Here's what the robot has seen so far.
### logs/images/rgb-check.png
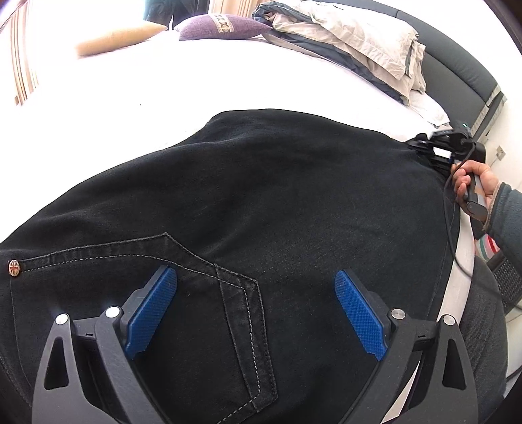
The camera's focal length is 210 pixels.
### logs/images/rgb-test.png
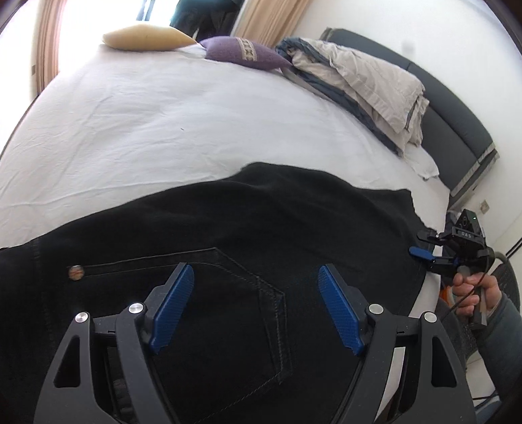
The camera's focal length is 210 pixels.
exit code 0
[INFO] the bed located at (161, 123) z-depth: 252 mm
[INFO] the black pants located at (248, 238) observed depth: 178 mm
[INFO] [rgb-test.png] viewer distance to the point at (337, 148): 475 mm
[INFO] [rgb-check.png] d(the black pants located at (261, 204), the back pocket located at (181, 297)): 79 mm
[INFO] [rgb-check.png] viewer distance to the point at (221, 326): 99 mm
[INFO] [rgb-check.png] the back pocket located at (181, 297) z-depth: 103 mm
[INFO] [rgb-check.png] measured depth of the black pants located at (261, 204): 140 mm
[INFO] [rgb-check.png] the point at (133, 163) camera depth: 122 mm
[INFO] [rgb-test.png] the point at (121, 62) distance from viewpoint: 378 mm
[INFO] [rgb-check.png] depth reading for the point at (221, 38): 621 mm
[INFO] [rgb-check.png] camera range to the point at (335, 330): 105 mm
